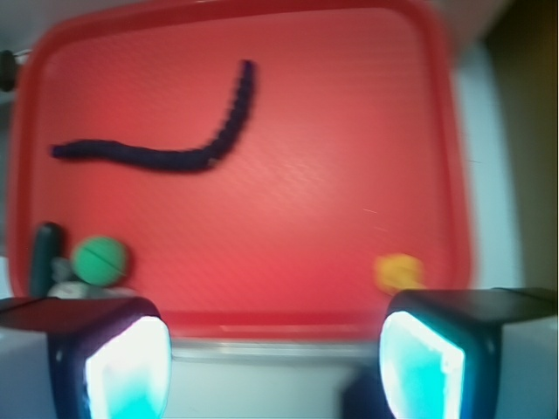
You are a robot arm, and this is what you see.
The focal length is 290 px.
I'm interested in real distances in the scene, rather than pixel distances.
Operator: Length of the straight line joining the spot at pixel 229,209 and the spot at pixel 306,225? Reply in plain English.
Robot: About 6.8cm, straight-line.
Operator: how far away is the spot at pixel 465,16 from the camera in this shot
Reply in plain English.
Robot: Approximately 20.6cm.
Operator: What is the distance between the camera and the spot at pixel 306,225? Reply in plain English.
Robot: 24.6cm, roughly.
